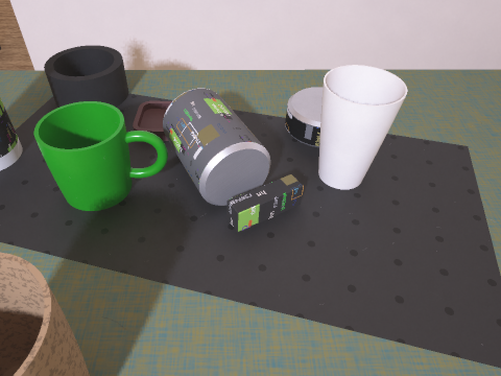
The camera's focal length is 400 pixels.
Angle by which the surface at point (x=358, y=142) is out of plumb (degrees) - 7°
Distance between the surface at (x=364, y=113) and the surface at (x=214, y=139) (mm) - 130 millimetres
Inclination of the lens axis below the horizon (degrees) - 44°
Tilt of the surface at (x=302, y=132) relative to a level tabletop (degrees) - 90°
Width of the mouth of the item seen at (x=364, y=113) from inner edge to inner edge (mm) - 69 millimetres
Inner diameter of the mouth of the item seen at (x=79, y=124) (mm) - 71 millimetres
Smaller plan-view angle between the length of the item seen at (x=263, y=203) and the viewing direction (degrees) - 55°
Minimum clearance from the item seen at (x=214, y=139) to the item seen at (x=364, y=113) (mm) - 56 millimetres
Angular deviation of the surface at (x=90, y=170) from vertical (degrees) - 3°
